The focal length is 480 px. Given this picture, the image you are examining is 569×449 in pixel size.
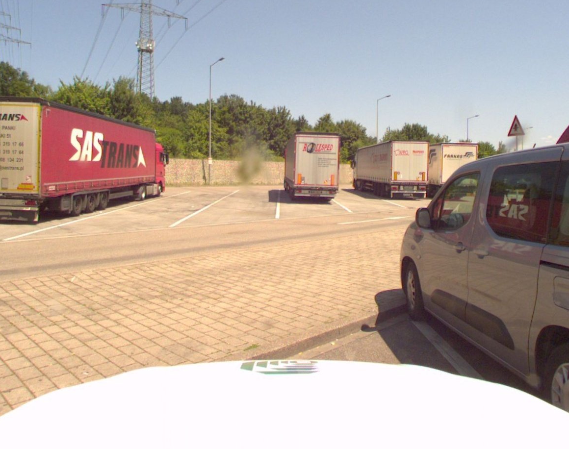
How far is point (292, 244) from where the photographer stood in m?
10.0

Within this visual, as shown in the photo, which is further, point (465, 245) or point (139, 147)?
point (139, 147)

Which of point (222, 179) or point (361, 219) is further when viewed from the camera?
point (222, 179)

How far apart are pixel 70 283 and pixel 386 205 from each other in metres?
23.0

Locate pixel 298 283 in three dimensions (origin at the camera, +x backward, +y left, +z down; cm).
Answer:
(-665, -18, 78)

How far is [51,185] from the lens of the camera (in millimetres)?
15592

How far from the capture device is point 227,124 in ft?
183

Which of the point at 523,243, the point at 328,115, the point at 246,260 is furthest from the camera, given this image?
the point at 328,115

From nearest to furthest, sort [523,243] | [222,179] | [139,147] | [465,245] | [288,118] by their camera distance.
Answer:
[523,243] → [465,245] → [139,147] → [222,179] → [288,118]

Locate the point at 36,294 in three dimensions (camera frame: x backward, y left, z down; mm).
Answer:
(-5850, 3051, 836)

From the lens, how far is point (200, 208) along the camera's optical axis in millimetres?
23014

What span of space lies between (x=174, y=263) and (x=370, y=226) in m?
8.56

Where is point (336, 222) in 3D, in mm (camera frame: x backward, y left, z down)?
(-16810, -1806, -103)

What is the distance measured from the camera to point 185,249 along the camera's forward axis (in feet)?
33.6

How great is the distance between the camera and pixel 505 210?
146 inches

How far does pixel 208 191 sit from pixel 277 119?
2418 centimetres

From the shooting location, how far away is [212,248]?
1025cm

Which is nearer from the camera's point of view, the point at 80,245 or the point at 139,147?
the point at 80,245

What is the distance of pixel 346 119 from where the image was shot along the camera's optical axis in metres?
72.4

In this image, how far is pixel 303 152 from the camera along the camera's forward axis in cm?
2648

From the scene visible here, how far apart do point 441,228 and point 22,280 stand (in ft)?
17.9

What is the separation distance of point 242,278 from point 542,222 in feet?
14.6

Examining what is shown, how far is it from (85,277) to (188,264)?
1.61 metres
